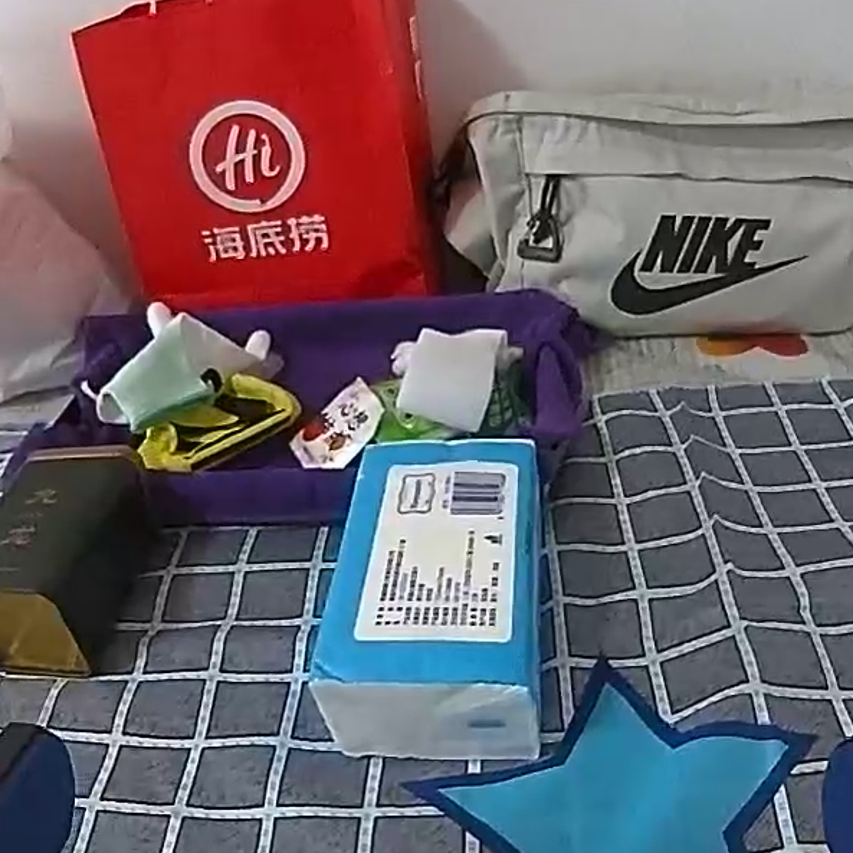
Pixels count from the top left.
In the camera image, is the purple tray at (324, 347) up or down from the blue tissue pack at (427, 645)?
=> Up
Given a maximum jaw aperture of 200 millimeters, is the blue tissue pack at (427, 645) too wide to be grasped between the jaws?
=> No
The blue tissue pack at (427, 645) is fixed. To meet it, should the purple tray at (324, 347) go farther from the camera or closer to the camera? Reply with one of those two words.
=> Closer
